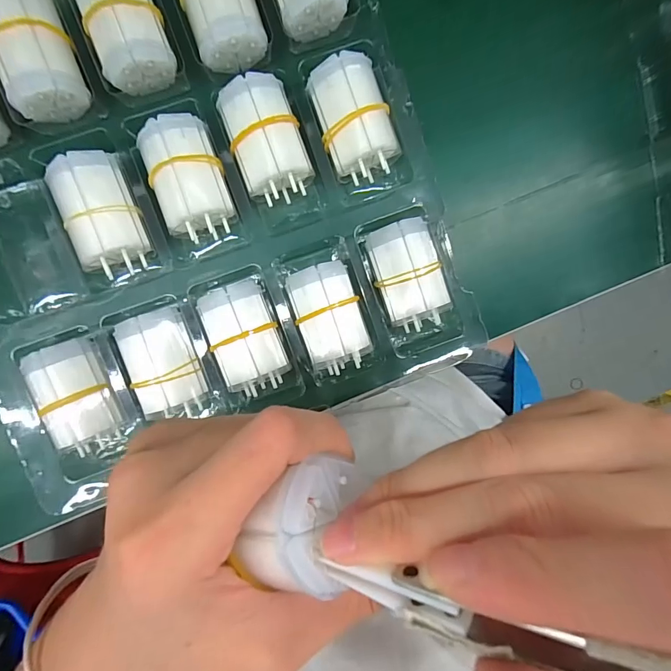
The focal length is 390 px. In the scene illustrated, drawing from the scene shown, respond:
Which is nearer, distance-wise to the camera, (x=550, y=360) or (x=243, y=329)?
(x=243, y=329)

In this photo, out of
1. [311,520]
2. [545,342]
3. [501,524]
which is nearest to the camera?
[501,524]

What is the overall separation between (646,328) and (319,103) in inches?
46.62

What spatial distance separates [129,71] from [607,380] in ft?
4.084

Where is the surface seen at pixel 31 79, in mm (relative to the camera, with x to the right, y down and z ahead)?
(-157, -132, 204)

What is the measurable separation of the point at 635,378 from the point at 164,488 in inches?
52.13

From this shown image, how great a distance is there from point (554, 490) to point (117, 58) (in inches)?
10.78

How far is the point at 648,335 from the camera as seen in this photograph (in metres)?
1.062

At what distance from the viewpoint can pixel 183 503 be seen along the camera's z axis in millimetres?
102

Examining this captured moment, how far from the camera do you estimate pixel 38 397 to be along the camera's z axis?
220mm

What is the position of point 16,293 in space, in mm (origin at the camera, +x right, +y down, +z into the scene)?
(-200, -26, 247)

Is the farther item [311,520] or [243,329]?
[243,329]

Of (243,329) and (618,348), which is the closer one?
(243,329)

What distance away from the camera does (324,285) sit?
0.227 metres

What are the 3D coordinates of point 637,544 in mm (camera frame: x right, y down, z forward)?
(49, 34, 64)

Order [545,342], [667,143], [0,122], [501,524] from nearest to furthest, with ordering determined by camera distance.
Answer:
[501,524], [0,122], [667,143], [545,342]

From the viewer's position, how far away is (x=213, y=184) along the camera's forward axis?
222 mm

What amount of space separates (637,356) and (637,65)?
3.461 feet

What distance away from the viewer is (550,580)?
69 mm

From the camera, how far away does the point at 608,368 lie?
107.6 centimetres

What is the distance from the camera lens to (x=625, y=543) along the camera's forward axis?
0.214 feet

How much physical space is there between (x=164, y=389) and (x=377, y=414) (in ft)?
0.483

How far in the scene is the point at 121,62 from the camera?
21.1 centimetres
